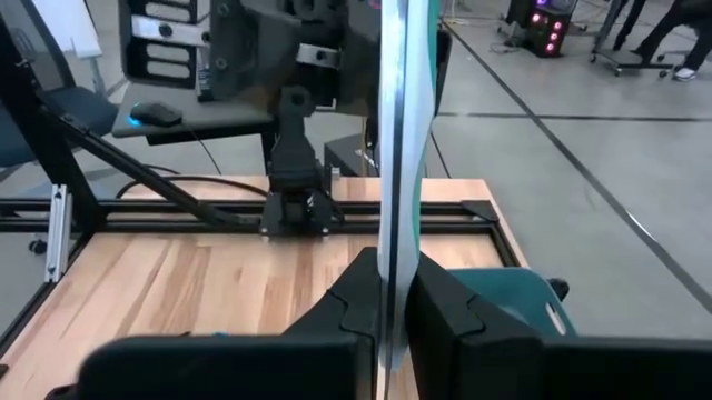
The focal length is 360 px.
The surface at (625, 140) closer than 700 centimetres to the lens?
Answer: yes
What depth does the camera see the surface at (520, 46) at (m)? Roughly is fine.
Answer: approx. 4.84 metres
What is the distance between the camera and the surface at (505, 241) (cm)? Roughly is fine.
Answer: approx. 65 centimetres
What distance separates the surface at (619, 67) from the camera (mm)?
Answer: approx. 4189 millimetres
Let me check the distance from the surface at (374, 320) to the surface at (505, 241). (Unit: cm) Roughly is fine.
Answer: approx. 65 centimetres
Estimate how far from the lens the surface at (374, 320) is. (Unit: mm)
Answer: approx. 64 millimetres
